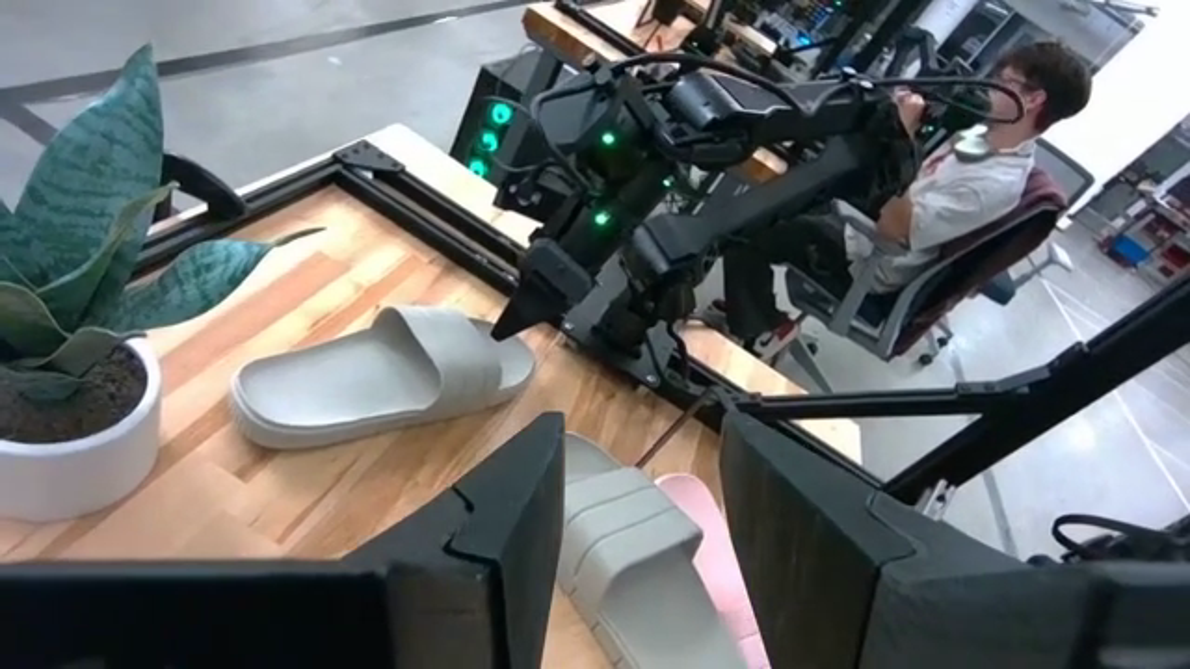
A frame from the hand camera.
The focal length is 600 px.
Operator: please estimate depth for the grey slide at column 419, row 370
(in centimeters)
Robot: 51.5cm
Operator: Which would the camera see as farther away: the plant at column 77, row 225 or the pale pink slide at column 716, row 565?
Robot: The pale pink slide
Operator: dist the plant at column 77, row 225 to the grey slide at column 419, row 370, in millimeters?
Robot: 253mm
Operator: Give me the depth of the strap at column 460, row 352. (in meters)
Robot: 0.502m
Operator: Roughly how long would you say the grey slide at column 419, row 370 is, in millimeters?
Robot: 247mm
